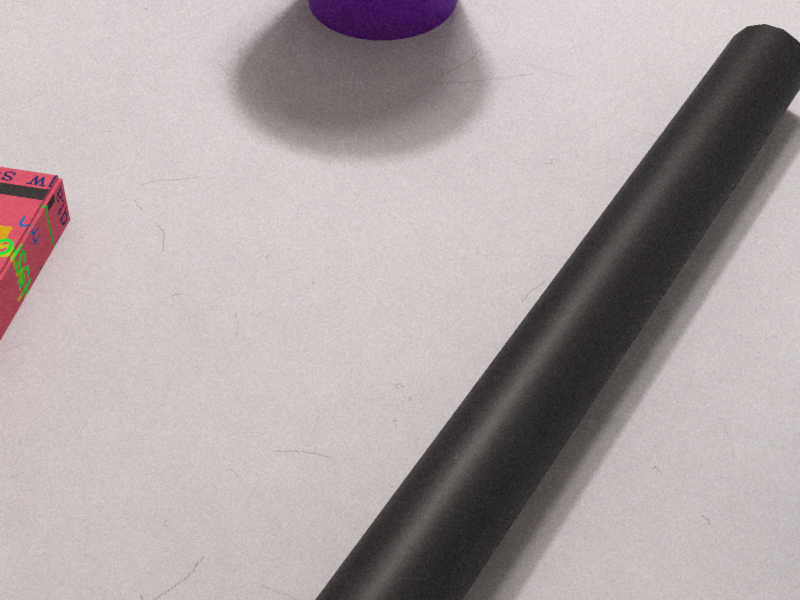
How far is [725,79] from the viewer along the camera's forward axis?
434 mm

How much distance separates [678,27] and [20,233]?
0.22 meters

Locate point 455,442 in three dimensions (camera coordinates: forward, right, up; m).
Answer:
(0.340, 0.012, -0.031)

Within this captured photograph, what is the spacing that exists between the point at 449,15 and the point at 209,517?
210 mm

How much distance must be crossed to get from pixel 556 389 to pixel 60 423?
12.0 centimetres

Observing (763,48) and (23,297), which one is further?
(763,48)

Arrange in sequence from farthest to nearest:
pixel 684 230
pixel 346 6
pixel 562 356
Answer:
pixel 346 6, pixel 684 230, pixel 562 356

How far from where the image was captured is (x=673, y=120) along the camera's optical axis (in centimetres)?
42.9

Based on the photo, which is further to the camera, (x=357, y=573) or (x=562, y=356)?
(x=562, y=356)

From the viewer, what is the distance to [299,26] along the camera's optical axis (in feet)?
1.63

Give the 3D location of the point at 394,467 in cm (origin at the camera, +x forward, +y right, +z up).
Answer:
(36.7, -0.1, -3.9)

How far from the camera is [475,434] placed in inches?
13.43

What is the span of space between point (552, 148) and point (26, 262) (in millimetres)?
153

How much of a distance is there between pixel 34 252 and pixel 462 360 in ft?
0.38

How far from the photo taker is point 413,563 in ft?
1.04

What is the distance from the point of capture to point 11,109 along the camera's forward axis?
18.38 inches

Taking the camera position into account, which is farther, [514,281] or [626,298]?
[514,281]

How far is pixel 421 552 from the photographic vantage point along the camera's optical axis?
0.32 m

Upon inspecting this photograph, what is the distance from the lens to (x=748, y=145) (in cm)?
42.4

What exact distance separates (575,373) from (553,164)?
10.5 cm

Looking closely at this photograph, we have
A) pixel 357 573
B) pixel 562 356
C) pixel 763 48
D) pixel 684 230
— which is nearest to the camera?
pixel 357 573

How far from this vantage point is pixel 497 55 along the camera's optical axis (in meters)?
0.49

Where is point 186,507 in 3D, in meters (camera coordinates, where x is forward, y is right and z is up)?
(0.359, -0.049, -0.048)
